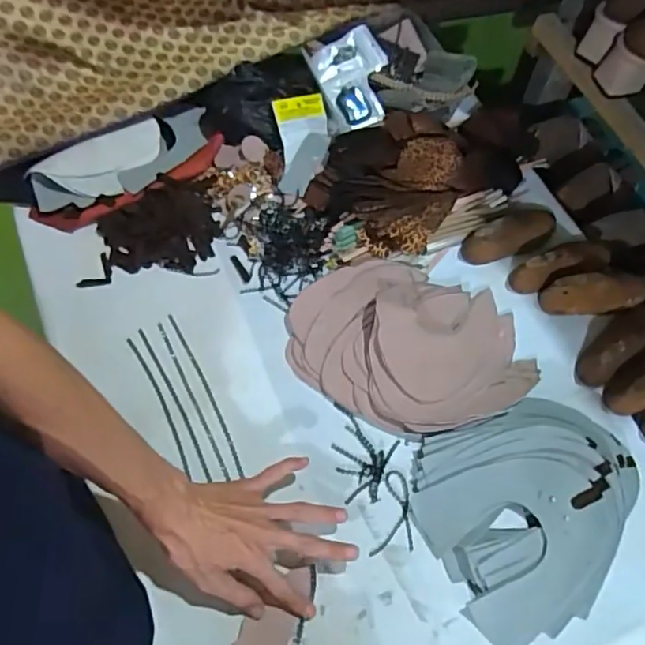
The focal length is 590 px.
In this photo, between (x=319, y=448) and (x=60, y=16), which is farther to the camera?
(x=60, y=16)

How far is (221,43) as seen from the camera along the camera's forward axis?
0.851 m

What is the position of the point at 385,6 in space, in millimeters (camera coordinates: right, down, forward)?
(101, -505, 904)

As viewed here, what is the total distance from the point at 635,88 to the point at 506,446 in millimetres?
487

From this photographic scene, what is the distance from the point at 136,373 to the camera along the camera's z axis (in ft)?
2.259

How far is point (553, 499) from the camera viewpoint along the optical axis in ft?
1.917

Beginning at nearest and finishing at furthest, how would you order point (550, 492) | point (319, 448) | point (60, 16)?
point (550, 492)
point (319, 448)
point (60, 16)

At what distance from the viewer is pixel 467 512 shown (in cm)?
61.4

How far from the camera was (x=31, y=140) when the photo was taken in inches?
29.75

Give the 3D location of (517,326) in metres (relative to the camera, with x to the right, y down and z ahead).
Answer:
(0.242, 0.002, 0.732)

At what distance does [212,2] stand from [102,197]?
1.111ft

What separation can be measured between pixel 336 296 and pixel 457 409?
196 millimetres

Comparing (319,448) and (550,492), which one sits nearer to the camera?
(550,492)

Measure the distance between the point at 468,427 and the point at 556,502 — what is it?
10.9 centimetres

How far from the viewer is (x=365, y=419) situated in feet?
2.193

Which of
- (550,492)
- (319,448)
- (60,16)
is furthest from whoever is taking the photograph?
(60,16)

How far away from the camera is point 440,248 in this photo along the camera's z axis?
77.4 cm

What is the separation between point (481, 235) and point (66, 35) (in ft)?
2.040

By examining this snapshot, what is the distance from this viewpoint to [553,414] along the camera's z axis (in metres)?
0.641

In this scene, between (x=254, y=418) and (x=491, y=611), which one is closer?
(x=491, y=611)

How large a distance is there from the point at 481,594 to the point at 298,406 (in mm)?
263

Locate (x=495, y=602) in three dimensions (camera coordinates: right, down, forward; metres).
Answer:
(0.168, 0.270, 0.589)

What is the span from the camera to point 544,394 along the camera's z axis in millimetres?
670
